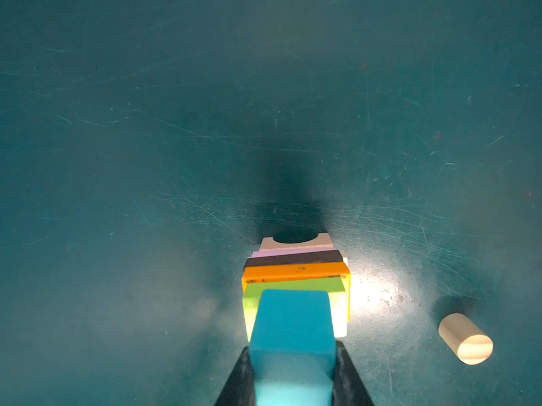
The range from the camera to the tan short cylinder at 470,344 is 20 centimeters.
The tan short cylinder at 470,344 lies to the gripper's right.
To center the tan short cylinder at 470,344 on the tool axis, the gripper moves 16 centimeters to the right and 9 centimeters down.
